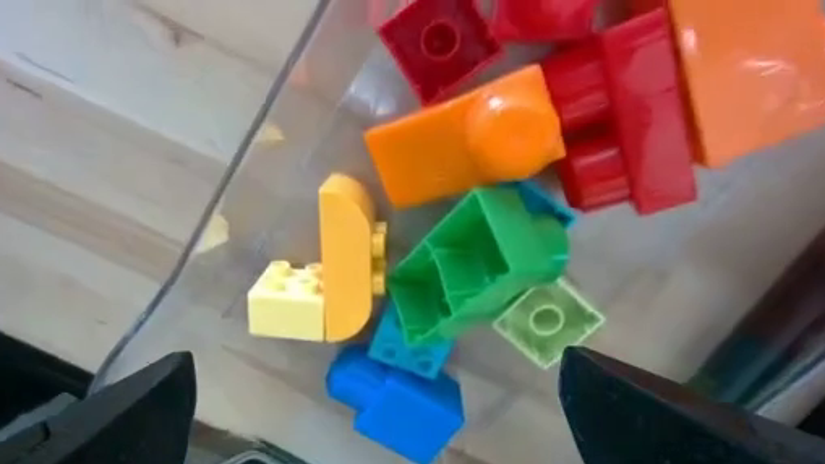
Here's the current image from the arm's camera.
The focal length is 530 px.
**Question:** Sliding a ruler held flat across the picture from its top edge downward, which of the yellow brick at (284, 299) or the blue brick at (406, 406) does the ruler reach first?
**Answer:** The yellow brick.

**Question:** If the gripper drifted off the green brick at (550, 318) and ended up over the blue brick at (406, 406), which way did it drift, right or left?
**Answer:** Left.

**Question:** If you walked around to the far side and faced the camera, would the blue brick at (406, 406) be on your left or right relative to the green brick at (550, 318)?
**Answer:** Right.

